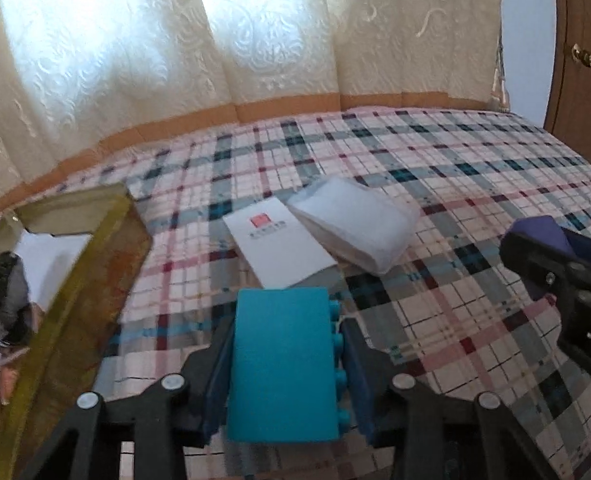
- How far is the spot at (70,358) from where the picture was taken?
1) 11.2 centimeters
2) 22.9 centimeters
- 1)
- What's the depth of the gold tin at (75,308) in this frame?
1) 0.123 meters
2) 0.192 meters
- 1)
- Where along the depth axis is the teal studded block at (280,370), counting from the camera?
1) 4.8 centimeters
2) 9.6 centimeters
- 2)
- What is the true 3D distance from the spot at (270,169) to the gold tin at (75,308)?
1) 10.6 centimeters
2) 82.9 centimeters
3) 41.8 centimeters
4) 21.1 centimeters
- 4)
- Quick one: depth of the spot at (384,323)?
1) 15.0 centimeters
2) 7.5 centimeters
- 1)
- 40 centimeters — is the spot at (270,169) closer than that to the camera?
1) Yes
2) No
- 1)
